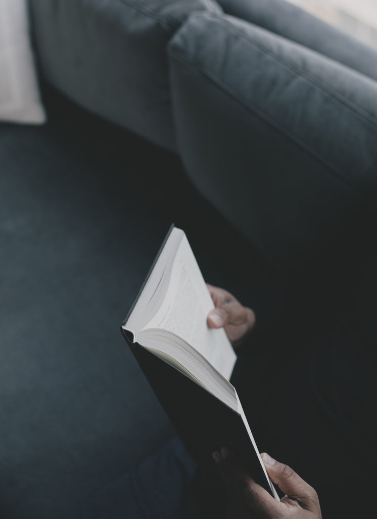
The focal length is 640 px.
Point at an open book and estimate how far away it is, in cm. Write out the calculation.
Pixel: (190, 358)
Opposite edges: (156, 257), (277, 498)
Size in the image = sqrt((277 - 156)^2 + (498 - 257)^2) = 270 px
Actual size ≈ 24.0 cm
Depth = focal length * actual size / size in the image = 640 * 24.0 / 270 = 56.9 cm
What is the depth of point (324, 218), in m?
0.760
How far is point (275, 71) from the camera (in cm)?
76.8
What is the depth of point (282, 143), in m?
0.756
